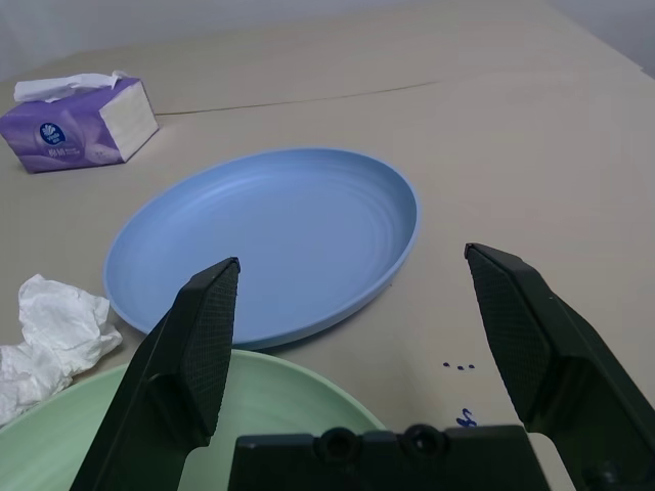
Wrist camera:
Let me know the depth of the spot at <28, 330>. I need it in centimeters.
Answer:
About 18.1 cm from the camera.
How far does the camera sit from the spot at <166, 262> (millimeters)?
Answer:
Somewhere near 265 mm.
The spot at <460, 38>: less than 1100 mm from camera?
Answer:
yes
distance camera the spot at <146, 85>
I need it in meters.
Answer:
Around 0.672 m.
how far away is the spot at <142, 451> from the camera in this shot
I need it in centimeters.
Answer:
Close to 7.3 cm.
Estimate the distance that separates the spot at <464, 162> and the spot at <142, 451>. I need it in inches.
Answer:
~11.8 in
